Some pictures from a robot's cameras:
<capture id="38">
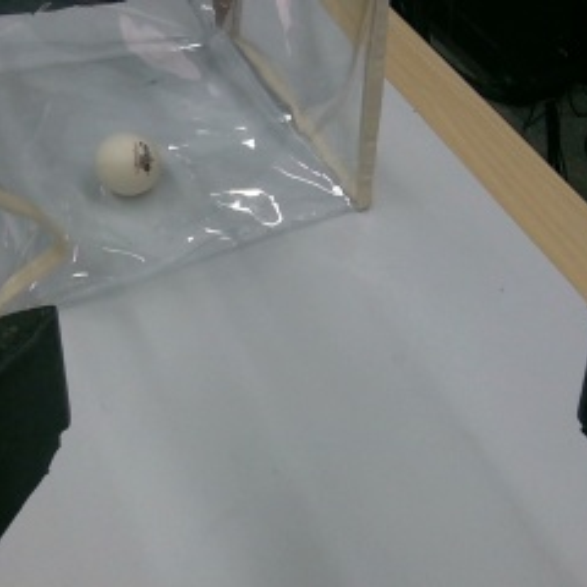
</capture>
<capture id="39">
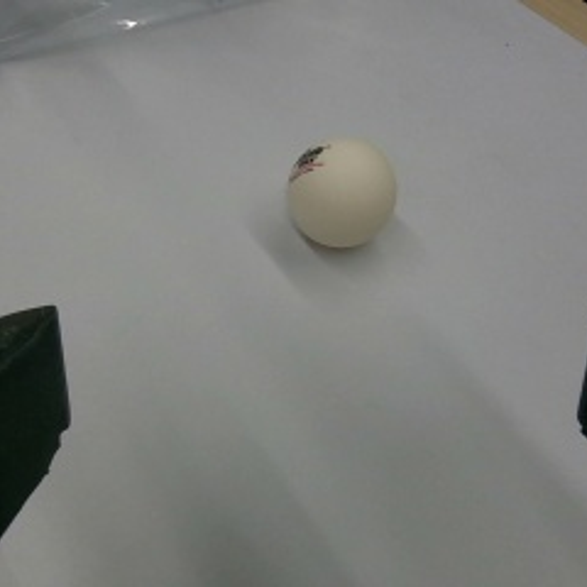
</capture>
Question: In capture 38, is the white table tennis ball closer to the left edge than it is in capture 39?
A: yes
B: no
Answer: A

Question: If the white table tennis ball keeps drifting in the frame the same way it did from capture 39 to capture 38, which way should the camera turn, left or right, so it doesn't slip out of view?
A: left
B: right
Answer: A

